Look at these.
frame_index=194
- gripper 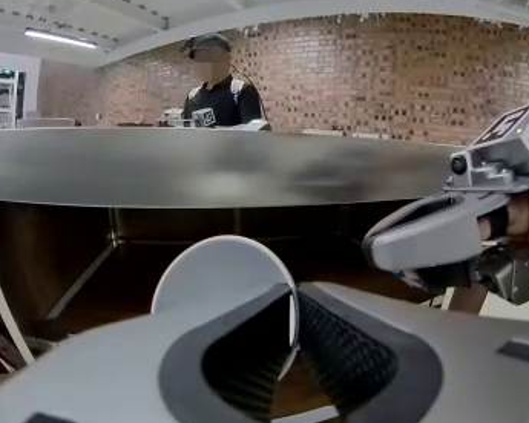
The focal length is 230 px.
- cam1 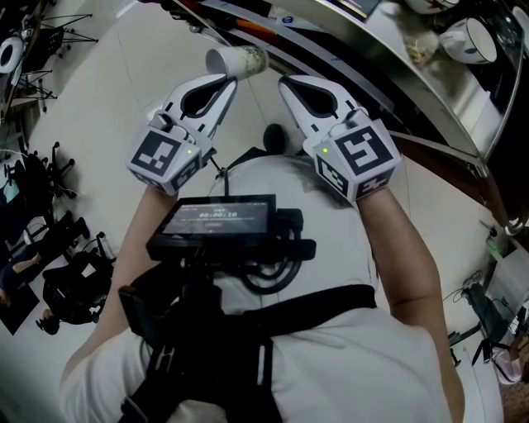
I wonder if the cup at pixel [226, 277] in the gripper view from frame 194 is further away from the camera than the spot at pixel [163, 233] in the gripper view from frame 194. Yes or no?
no

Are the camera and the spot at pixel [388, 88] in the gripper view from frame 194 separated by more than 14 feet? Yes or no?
no

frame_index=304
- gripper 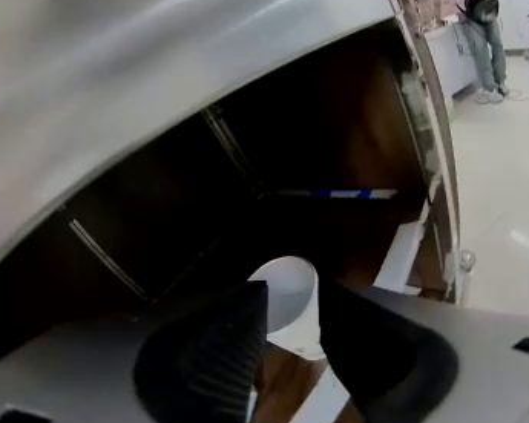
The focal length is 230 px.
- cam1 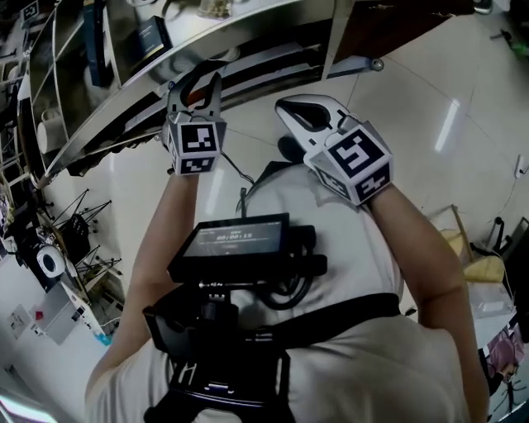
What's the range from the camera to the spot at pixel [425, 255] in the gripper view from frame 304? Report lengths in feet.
1.2 feet

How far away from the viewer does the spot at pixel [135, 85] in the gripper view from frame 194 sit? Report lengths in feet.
9.4 feet

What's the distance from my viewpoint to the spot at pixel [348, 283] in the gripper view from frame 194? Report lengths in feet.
1.6 feet

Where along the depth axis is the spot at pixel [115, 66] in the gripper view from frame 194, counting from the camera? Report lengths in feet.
9.6 feet

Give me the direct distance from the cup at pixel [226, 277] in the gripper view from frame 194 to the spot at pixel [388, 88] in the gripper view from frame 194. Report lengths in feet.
7.8 feet

